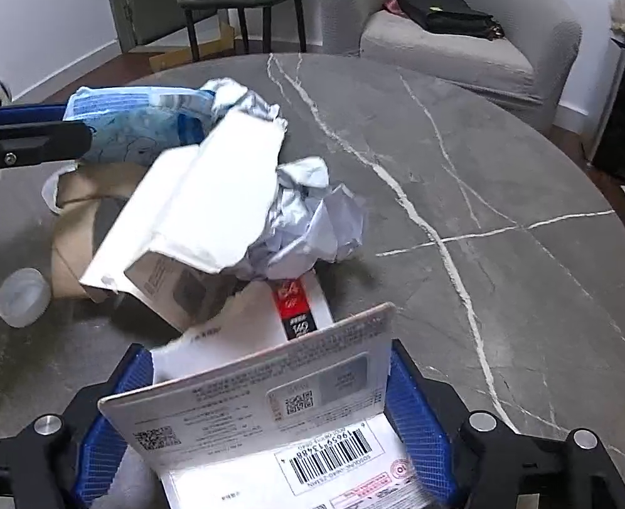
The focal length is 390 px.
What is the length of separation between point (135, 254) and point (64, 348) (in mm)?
66

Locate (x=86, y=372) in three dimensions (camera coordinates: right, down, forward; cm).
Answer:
(-9.2, 5.0, 13.4)

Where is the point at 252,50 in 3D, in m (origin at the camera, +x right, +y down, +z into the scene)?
(-0.270, -0.992, 1.675)

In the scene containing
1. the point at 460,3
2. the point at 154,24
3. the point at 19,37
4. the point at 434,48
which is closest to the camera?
the point at 434,48

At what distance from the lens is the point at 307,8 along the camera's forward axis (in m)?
1.458

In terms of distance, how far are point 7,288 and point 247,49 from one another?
180.0 centimetres

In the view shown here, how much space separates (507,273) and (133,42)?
8.647 feet

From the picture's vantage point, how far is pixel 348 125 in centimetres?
25.7

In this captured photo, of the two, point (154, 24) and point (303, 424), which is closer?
point (303, 424)

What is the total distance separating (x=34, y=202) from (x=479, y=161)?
297 millimetres

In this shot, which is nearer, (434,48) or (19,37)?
(434,48)

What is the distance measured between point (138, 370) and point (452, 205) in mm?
174

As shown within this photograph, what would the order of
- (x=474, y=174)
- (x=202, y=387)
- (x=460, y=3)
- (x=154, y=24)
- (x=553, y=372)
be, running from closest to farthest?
(x=202, y=387), (x=553, y=372), (x=474, y=174), (x=460, y=3), (x=154, y=24)

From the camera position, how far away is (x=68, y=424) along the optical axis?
71mm

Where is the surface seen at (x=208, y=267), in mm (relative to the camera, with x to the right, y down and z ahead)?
(-28, 4, 102)

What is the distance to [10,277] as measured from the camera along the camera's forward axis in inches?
6.14

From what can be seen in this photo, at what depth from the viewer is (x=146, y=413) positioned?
0.079 metres

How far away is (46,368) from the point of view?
0.132 metres

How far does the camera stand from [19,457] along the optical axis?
5.5 cm

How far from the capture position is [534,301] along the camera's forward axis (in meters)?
0.160

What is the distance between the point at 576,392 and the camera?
5.04 inches

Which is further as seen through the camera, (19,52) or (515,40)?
(19,52)

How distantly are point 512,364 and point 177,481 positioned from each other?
132 millimetres
